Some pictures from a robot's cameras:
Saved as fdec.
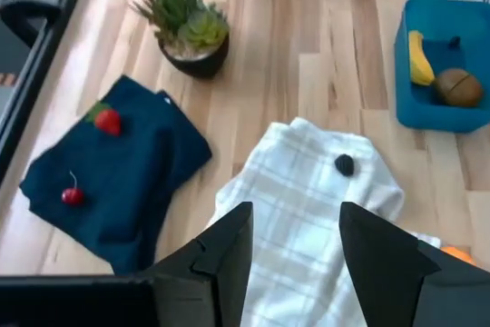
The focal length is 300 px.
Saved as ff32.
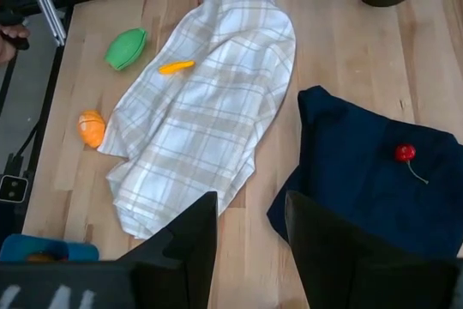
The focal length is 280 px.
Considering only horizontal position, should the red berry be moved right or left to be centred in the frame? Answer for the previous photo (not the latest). right
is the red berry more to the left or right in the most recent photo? right
